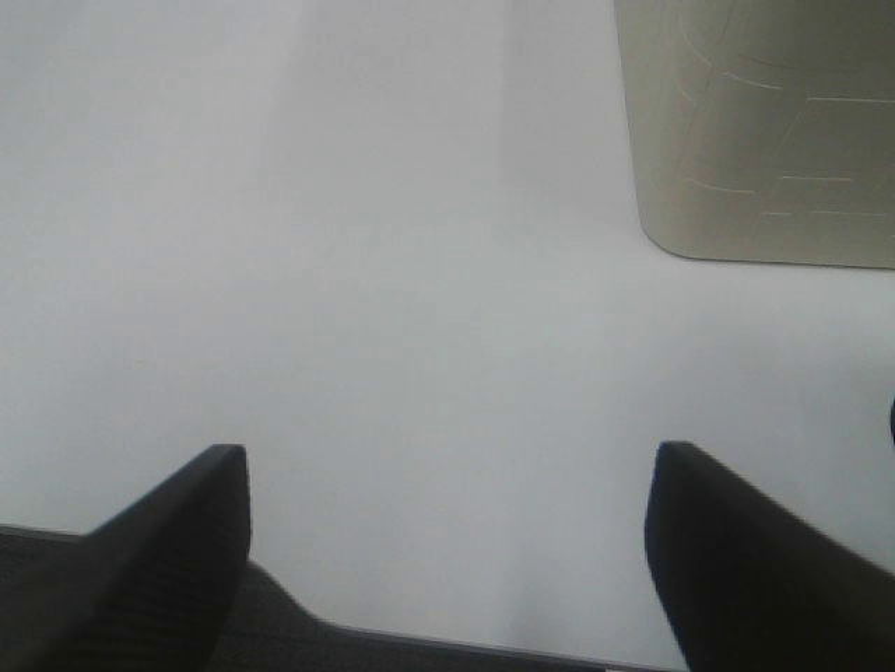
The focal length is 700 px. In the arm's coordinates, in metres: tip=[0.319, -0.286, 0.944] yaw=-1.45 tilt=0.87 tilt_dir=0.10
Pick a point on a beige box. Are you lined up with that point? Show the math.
Beige box: at (764, 125)
Going straight down, the gripper lands at: (425, 624)
Gap right in the image: about 0.156 m
Gap up in the image: about 0.208 m
Image right, in the arm's axes = (cos(yaw), sin(yaw)) = (cos(-1.45), sin(-1.45)) = (0.121, -0.993)
Image up, in the arm's axes = (-sin(yaw), cos(yaw)) = (0.993, 0.121)
Move = gap right * image right + gap up * image up = 0.156 * (0.121, -0.993) + 0.208 * (0.993, 0.121) = (0.225, -0.130) m
Goal = tip + move = (0.319, -0.286) + (0.225, -0.130) = (0.544, -0.416) m
Distance to move = sqrt(0.225^2 + (-0.130)^2) = 0.260 m
Lined up (within 0.02 m)? 0.260 >= 0.02, so no
